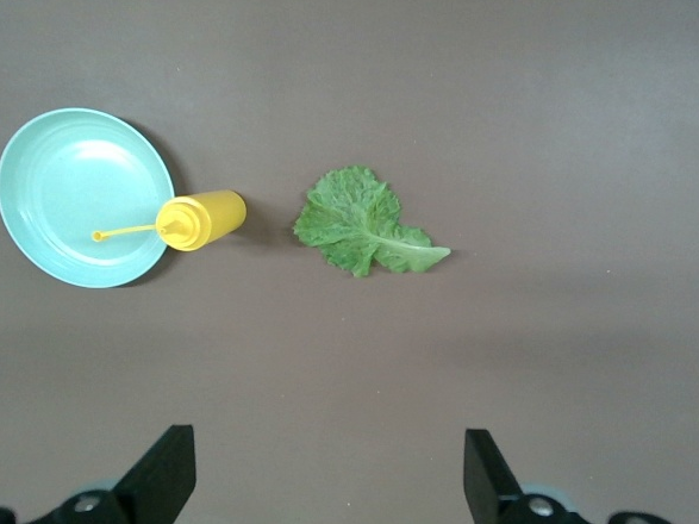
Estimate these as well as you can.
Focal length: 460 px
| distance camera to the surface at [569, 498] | 60.0 centimeters. |
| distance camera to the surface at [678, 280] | 53.8 centimeters. |
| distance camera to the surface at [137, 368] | 58.7 centimeters. |
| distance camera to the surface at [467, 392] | 57.6 centimeters. |
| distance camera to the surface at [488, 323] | 55.8 centimeters. |
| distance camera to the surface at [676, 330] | 55.0 centimeters. |
